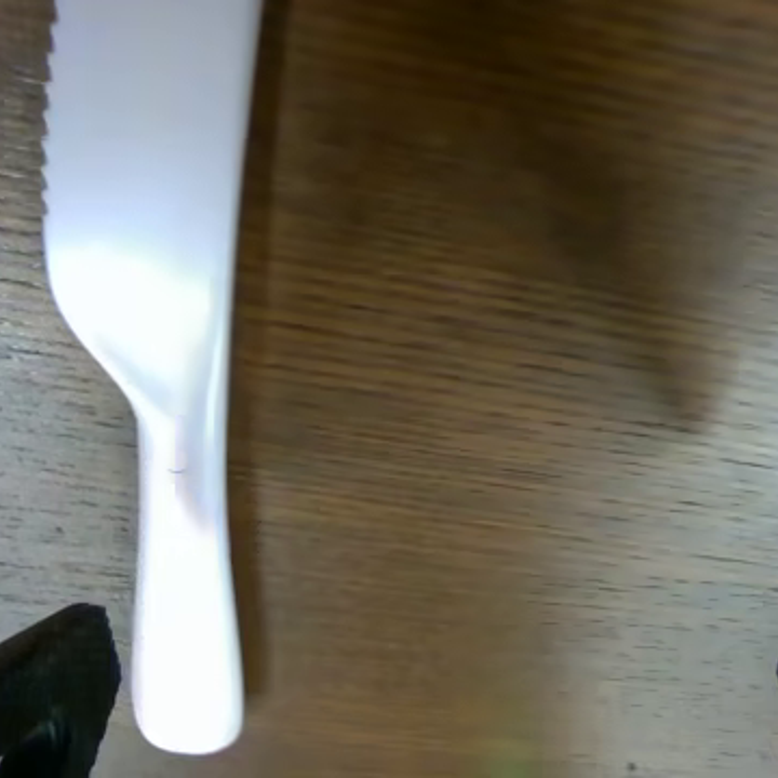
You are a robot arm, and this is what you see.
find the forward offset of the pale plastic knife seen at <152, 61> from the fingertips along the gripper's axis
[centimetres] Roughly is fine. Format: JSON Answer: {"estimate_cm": 1}
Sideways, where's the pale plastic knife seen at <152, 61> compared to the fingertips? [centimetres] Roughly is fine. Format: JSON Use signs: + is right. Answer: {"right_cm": -3}
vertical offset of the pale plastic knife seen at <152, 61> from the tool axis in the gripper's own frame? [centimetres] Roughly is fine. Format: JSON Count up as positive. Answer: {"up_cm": 7}
